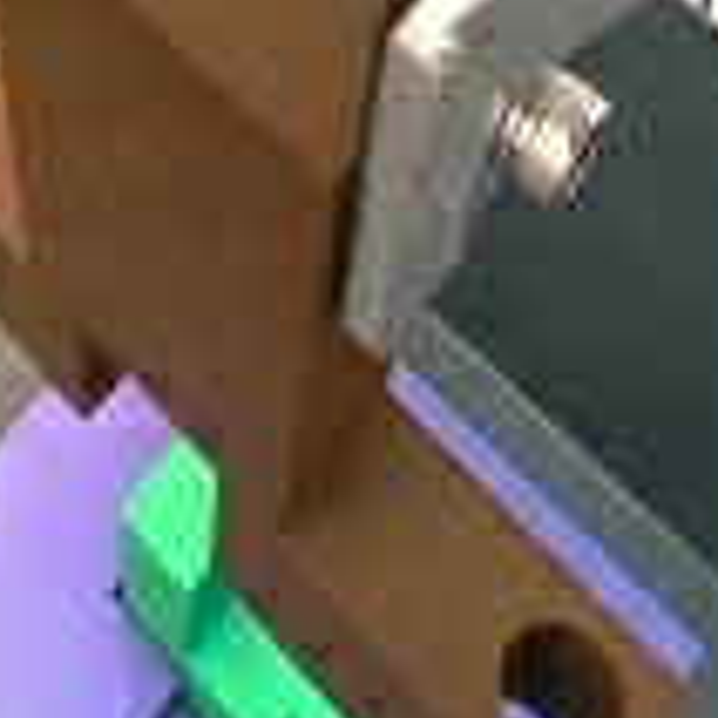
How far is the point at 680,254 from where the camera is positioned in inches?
17.17

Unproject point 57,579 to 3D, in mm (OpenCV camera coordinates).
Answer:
(-108, 60, 370)

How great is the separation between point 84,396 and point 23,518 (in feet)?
0.592

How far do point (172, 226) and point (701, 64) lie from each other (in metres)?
0.305

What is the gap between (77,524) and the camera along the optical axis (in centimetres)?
38.0

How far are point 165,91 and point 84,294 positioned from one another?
0.190 feet

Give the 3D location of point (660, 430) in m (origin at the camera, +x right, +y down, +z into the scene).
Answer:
(0.122, 0.022, 0.471)

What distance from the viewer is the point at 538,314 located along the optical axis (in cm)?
48.1

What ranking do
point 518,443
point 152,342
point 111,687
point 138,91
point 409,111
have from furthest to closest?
point 518,443 → point 111,687 → point 152,342 → point 138,91 → point 409,111

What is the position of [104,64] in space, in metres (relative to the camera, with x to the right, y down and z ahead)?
(-0.034, -0.030, 0.137)

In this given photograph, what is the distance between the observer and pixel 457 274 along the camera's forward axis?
19.52 inches

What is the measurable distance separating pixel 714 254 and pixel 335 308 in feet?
1.044

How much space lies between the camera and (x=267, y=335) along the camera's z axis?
0.145 m

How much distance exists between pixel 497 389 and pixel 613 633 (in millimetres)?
317

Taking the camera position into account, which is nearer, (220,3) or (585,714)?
(220,3)

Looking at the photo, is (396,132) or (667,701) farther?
(667,701)

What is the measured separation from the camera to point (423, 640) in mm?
179

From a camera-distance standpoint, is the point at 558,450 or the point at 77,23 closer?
the point at 77,23

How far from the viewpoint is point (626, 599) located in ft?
1.342

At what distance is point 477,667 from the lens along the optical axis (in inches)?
7.03

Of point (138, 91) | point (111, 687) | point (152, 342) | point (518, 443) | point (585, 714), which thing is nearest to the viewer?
point (138, 91)

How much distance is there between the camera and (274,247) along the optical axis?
0.434ft
